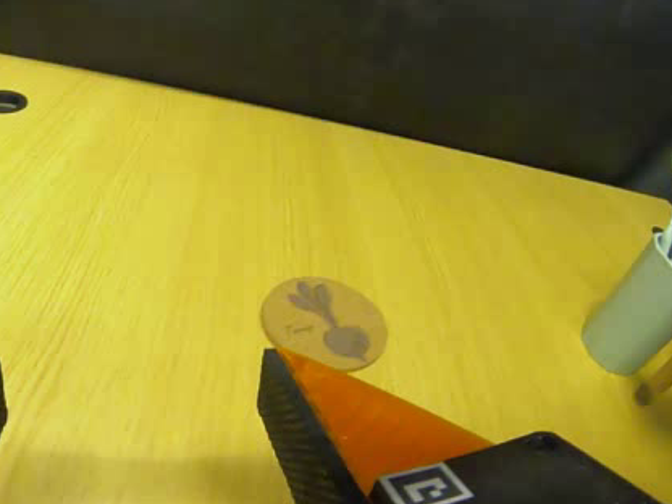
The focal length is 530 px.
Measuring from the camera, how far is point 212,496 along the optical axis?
0.20 meters

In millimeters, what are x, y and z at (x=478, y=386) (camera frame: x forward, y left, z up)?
(318, -98, -99)

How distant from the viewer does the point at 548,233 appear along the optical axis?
0.53 metres

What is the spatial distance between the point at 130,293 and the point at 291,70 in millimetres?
368

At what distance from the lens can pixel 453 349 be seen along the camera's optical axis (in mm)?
336

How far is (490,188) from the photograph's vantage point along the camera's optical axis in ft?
1.86

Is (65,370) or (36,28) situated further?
(36,28)

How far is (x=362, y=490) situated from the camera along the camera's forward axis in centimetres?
9.4

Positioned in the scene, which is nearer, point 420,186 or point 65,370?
point 65,370

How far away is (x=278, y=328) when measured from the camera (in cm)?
29.5

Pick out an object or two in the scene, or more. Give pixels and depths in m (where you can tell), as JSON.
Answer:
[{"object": "cup", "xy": [648, 304]}, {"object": "round brown coaster", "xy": [325, 322], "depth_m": 0.315}]

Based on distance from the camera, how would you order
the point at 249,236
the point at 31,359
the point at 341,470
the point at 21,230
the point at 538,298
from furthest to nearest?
the point at 538,298, the point at 249,236, the point at 21,230, the point at 31,359, the point at 341,470

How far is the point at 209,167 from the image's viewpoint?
1.346 ft

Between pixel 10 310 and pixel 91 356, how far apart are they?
0.05 meters

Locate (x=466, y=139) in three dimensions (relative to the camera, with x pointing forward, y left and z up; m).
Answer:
(0.634, -0.171, 0.148)

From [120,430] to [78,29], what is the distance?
47.1 cm

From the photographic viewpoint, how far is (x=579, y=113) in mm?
640

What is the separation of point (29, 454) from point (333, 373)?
0.448ft
